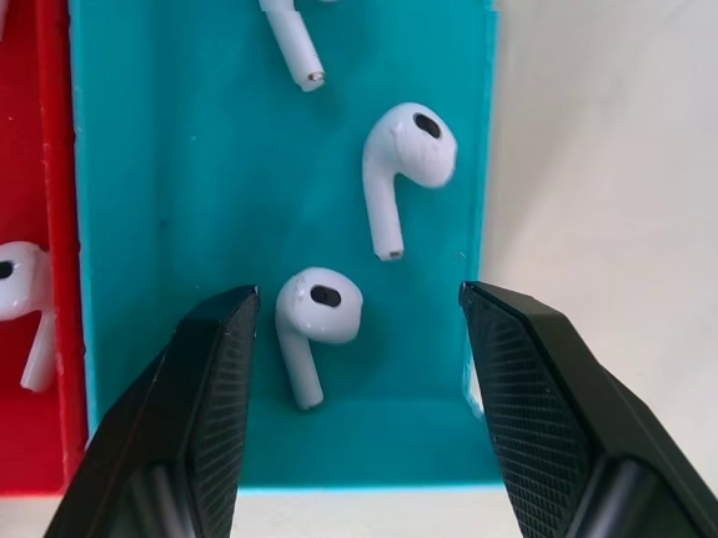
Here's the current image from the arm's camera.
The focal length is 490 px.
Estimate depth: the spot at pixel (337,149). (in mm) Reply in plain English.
The estimated depth of the spot at pixel (337,149) from the camera is 119 mm.

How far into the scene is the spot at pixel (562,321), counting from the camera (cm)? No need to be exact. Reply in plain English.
The camera is separated from the spot at pixel (562,321) by 7 cm.

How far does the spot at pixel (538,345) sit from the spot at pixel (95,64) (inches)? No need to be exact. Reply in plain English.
The estimated distance from the spot at pixel (538,345) to the spot at pixel (95,64) is 3 in.

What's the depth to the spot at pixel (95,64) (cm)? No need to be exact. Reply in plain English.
The spot at pixel (95,64) has a depth from the camera of 8 cm.

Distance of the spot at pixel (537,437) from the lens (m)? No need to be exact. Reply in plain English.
The spot at pixel (537,437) lies at roughly 0.07 m from the camera.

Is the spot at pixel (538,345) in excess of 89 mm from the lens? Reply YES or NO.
NO

